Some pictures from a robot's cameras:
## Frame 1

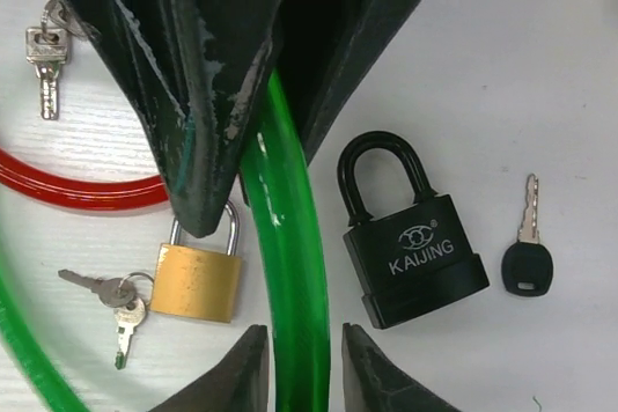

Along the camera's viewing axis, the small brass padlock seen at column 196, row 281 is 22.3 cm out.
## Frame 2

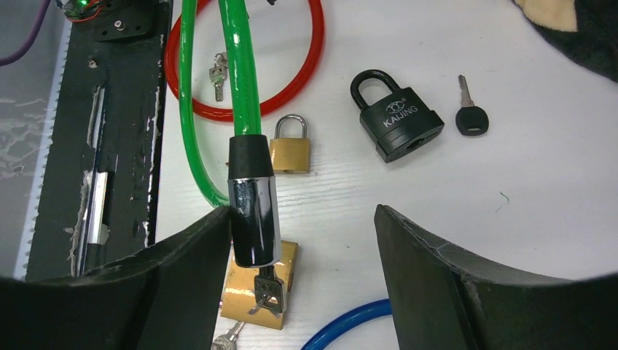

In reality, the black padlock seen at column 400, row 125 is 5.4 cm wide.
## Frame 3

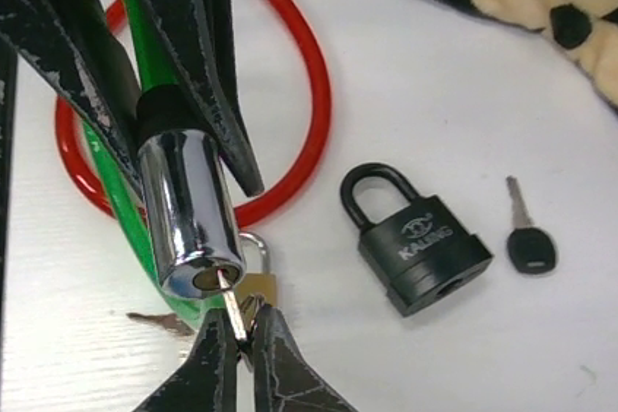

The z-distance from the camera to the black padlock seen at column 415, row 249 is 33.0 cm.
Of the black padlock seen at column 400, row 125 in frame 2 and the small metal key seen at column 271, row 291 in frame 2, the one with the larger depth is the black padlock.
